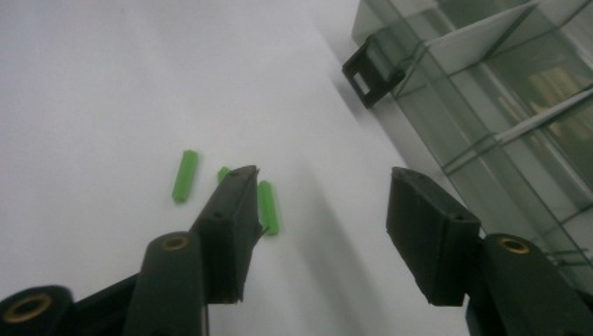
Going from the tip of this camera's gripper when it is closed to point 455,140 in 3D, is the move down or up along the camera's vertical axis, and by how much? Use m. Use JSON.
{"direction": "up", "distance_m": 0.018}

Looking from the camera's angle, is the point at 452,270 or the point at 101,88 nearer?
the point at 452,270

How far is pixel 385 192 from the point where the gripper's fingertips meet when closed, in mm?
50

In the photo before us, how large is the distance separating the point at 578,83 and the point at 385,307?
0.171 meters

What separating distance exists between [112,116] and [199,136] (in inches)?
1.83

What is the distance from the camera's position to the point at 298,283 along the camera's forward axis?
133 mm

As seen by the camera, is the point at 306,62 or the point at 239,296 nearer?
the point at 239,296

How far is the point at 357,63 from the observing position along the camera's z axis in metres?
0.155

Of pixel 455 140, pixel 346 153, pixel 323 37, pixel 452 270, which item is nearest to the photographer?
pixel 452 270

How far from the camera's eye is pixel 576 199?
0.492 feet

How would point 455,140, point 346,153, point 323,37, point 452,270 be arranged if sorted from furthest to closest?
point 323,37, point 346,153, point 455,140, point 452,270

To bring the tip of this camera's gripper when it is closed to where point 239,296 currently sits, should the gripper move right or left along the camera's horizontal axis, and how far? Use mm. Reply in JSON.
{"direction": "left", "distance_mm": 23}

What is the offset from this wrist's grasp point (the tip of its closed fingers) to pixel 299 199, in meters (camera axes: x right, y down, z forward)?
(-0.007, 0.009, 0.033)

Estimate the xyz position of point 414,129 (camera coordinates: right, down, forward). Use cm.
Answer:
(6.2, -2.0, 15.9)

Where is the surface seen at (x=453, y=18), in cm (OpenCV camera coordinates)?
(9.5, -9.0, 18.1)

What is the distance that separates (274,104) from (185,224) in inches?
2.96

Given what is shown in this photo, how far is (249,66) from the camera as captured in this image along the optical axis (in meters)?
0.169

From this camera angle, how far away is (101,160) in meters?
0.147

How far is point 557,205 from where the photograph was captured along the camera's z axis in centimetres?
14.9

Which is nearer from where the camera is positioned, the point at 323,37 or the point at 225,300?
the point at 225,300

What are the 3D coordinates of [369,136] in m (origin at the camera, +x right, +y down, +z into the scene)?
(0.038, -0.016, 0.158)

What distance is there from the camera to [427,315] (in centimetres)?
13.1

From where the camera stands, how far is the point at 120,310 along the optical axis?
6.0cm

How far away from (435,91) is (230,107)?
9.9cm

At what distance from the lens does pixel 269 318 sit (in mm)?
127

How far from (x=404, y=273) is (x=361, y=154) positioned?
5.9 centimetres
